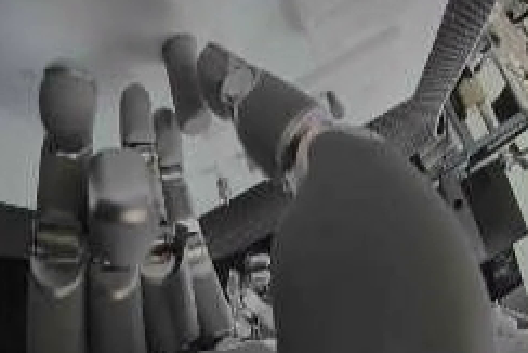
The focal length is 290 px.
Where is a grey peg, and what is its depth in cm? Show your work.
Position in the image: (178, 53)
Edge pixels: (177, 35), (194, 133)
Span in the image = √((194 - 177)² + (133 - 35)²) = 99 px
Real span ≈ 4.3 cm
Distance from the camera = focal length × real span / span in the image = 290 × 4.3 / 99 = 12.6 cm
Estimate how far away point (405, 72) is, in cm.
26.5
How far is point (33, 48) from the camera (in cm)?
10.6
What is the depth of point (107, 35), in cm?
12.1
